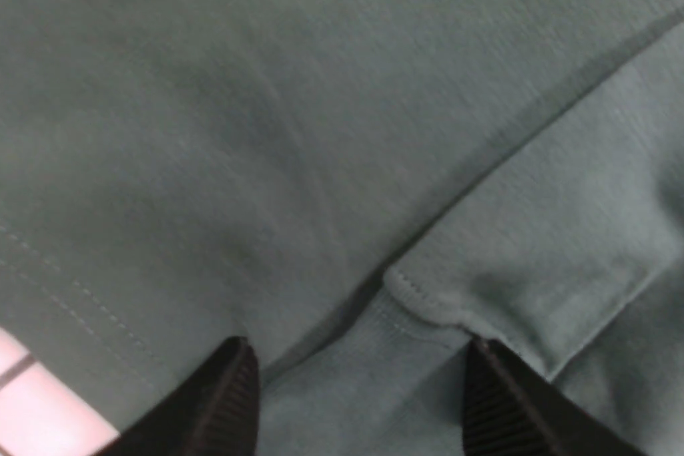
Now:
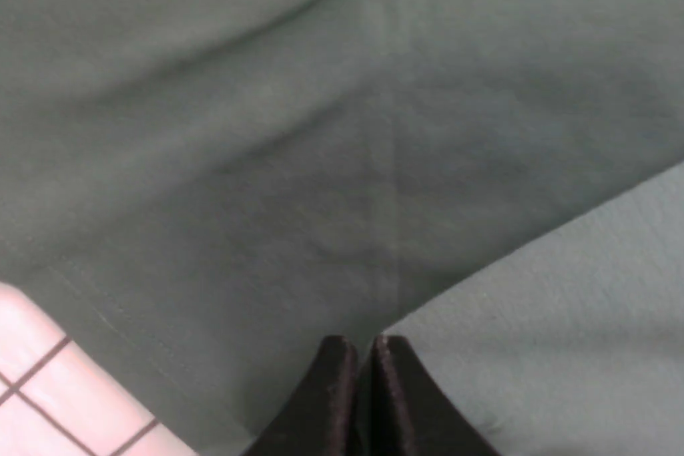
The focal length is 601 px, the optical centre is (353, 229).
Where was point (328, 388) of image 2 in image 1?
on the gripper
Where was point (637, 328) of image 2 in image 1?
out of view
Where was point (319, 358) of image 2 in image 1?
on the gripper
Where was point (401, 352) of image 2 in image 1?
on the gripper
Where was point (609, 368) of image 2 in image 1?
out of view
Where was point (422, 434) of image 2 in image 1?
on the gripper
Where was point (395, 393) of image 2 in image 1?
on the gripper
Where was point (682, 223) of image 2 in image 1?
out of view
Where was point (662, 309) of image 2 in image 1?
out of view
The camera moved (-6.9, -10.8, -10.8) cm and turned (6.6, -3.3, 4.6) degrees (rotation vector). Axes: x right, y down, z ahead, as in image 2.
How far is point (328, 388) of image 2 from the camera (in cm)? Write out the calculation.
Match in image 1: it moves with the camera, so can't triangulate
Depth by eye: about 9.3 cm
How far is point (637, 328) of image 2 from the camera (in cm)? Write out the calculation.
Match in image 1: out of view, so can't triangulate
Depth by eye: about 14.3 cm
